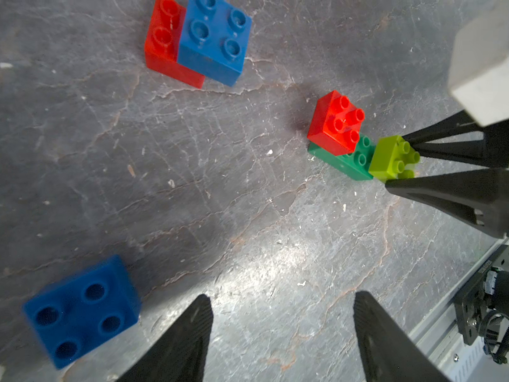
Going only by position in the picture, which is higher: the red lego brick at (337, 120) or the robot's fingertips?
The red lego brick at (337, 120)
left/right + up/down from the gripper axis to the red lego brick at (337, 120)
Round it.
Right 4 cm, then up 6 cm
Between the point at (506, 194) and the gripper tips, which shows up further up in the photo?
The point at (506, 194)
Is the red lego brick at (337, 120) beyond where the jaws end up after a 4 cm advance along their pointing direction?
Yes
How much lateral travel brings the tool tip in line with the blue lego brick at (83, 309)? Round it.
Left 9 cm
